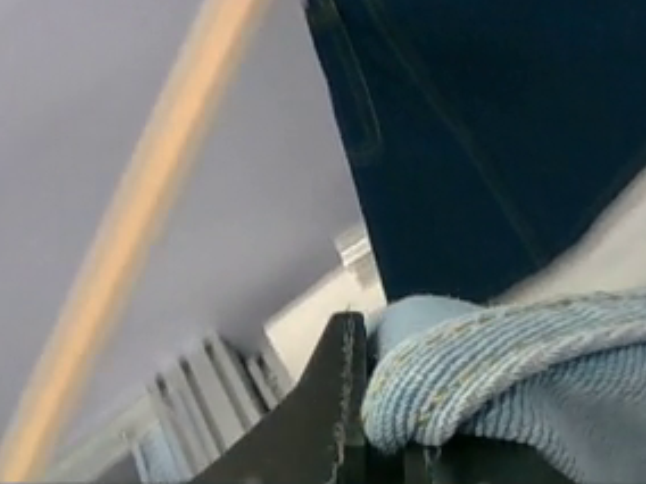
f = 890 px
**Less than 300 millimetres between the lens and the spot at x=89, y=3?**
no

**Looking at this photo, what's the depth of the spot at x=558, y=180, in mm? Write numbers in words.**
six hundred ninety-five millimetres

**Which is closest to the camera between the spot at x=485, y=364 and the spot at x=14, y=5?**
the spot at x=485, y=364

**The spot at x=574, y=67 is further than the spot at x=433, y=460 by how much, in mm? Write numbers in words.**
five hundred thirty-one millimetres

